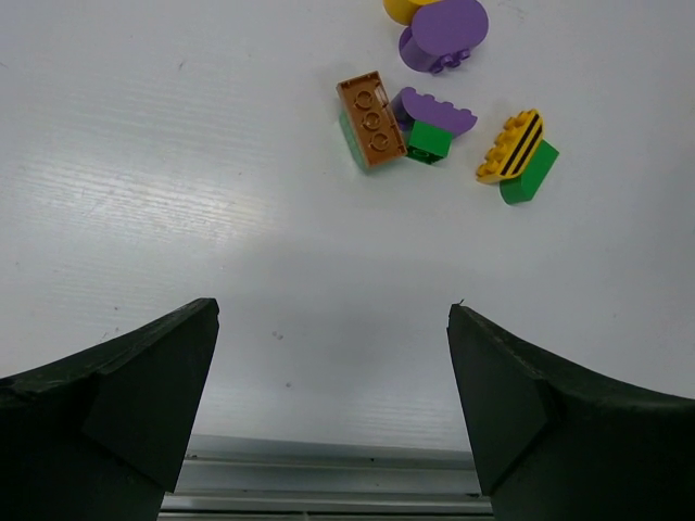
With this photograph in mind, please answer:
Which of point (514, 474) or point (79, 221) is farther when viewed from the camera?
point (79, 221)

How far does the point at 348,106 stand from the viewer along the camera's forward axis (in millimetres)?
304

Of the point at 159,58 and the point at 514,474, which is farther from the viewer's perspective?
the point at 159,58

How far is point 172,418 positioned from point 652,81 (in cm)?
48.0

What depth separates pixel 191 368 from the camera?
5.02 inches

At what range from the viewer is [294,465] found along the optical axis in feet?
1.130

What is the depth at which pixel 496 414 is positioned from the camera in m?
0.100

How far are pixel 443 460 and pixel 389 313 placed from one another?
0.142 meters

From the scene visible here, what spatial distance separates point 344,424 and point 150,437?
263mm

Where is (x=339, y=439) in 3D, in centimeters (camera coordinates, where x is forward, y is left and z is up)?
(34.5, 0.7, -14.2)

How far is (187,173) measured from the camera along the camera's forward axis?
12.26 inches

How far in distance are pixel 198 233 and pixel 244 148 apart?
7.3 cm

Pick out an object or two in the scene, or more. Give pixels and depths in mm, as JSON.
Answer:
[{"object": "orange-brown brick", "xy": [371, 117], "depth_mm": 312}]

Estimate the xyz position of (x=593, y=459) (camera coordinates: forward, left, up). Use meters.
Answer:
(0.061, -0.036, -0.028)

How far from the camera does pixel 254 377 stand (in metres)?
0.329

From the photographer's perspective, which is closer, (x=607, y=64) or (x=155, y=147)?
(x=155, y=147)

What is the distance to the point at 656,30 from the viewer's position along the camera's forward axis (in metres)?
0.390

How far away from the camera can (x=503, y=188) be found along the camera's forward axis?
14.09 inches
